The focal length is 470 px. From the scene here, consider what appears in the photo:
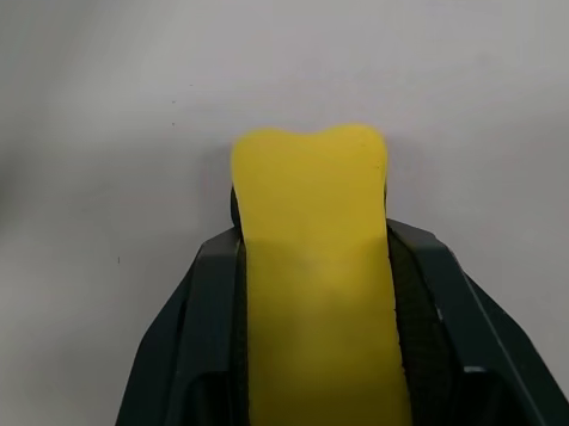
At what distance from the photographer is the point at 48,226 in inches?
4.26

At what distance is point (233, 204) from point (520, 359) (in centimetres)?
5.8

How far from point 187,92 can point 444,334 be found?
0.09 metres

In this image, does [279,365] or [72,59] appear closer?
[279,365]

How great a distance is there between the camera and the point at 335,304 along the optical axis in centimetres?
8.4

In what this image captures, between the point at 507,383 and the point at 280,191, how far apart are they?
0.05 m

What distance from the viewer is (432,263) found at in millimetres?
77

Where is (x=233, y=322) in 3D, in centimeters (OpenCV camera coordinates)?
(-0.7, 1.6, 6.8)

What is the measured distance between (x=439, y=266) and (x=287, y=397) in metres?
0.03

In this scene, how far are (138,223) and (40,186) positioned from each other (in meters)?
0.03

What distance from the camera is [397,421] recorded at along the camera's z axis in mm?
77

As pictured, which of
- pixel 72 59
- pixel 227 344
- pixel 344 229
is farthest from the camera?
pixel 72 59

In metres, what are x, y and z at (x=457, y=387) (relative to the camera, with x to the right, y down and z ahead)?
(0.023, 0.023, 0.064)

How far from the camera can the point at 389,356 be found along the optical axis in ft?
0.26

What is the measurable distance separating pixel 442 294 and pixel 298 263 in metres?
0.03

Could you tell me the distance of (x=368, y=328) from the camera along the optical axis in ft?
0.27

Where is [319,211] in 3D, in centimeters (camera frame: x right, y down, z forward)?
(0.7, 0.0, 9.1)

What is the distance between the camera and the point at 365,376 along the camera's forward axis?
0.08 metres

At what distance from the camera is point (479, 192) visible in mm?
113

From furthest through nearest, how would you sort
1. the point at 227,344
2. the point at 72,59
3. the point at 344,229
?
the point at 72,59
the point at 344,229
the point at 227,344

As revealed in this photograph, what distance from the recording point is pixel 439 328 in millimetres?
67

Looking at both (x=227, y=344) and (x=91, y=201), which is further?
(x=91, y=201)

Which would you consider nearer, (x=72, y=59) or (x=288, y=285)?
(x=288, y=285)
